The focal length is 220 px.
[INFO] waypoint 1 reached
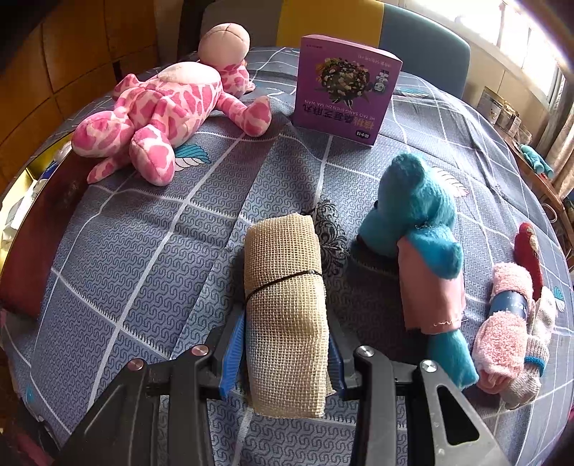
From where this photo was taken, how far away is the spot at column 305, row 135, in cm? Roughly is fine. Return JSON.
{"value_cm": 22}
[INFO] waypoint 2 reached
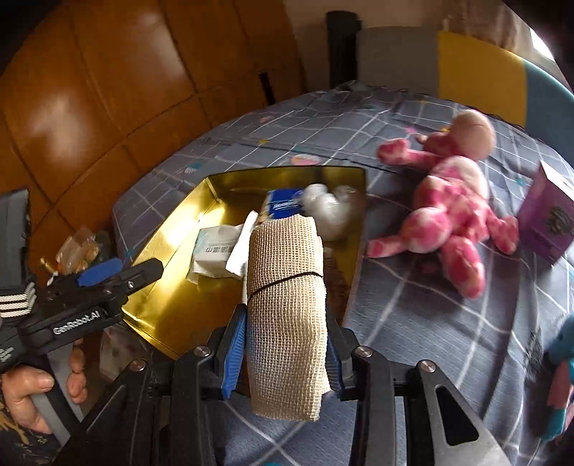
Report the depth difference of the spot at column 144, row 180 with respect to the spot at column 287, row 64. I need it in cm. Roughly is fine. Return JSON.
{"value_cm": -34}
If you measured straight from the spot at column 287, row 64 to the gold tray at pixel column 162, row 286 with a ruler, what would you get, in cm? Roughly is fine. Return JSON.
{"value_cm": 135}
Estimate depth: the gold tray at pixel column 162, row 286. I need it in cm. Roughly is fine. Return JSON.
{"value_cm": 28}
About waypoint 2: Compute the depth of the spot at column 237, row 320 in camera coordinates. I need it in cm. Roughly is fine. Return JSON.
{"value_cm": 10}
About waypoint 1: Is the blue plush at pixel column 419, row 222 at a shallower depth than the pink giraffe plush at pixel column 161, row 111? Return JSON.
{"value": true}
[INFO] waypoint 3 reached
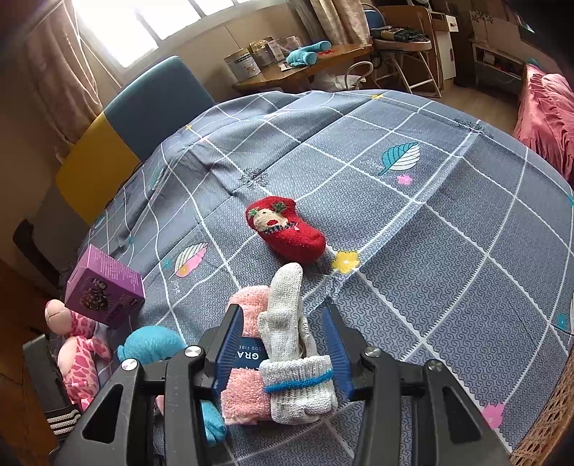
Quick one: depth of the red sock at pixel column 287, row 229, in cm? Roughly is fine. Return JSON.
{"value_cm": 21}
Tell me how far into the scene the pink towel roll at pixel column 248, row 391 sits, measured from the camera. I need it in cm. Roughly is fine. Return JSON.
{"value_cm": 14}
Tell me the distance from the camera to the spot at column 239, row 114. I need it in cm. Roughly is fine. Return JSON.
{"value_cm": 49}
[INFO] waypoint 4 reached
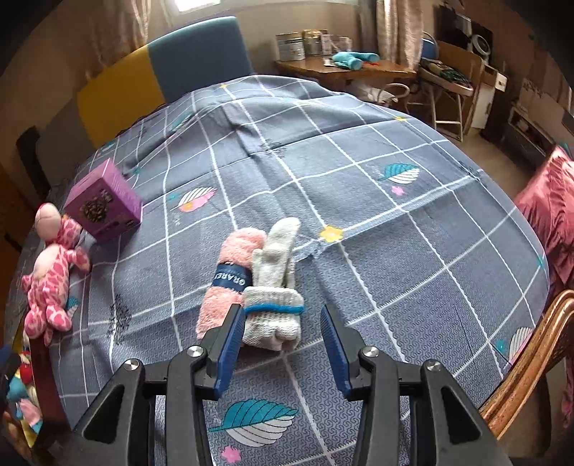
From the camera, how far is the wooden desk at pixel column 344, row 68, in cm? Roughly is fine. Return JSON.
{"value_cm": 59}
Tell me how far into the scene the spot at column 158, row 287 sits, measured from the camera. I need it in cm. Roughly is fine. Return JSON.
{"value_cm": 25}
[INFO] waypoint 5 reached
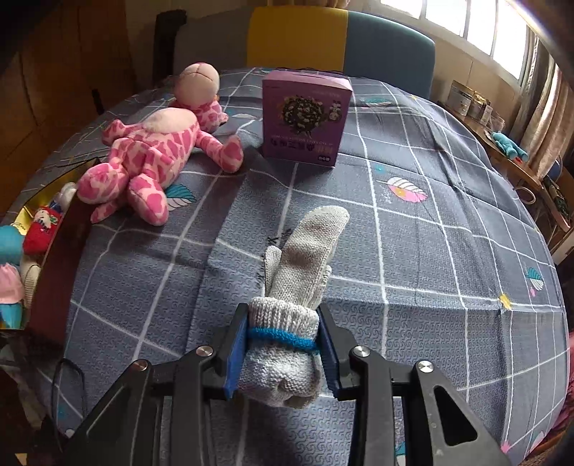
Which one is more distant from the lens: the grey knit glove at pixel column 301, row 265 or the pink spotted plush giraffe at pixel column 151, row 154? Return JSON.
{"value": "pink spotted plush giraffe"}
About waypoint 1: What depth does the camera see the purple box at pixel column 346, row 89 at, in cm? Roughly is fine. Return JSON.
{"value_cm": 17}
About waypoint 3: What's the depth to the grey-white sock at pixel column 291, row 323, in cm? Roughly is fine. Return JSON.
{"value_cm": 14}
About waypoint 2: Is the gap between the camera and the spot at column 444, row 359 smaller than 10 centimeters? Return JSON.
{"value": false}
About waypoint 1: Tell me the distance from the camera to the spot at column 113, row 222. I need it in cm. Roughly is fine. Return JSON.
{"value_cm": 14}
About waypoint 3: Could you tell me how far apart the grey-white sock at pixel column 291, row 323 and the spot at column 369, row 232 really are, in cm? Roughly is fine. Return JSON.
{"value_cm": 12}
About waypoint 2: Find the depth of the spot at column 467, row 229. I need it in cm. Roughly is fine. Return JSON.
{"value_cm": 16}
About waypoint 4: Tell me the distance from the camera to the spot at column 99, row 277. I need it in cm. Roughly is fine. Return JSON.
{"value_cm": 26}
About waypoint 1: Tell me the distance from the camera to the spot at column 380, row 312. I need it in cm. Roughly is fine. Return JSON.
{"value_cm": 12}
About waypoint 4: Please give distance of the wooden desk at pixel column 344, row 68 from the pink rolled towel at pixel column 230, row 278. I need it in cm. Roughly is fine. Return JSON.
{"value_cm": 85}
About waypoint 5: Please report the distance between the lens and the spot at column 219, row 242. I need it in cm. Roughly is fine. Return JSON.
{"value_cm": 19}
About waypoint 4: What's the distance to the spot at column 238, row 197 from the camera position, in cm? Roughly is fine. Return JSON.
{"value_cm": 31}
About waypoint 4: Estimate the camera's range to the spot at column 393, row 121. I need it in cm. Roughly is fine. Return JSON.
{"value_cm": 37}
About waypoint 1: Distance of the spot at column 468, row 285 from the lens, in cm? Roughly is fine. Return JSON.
{"value_cm": 14}
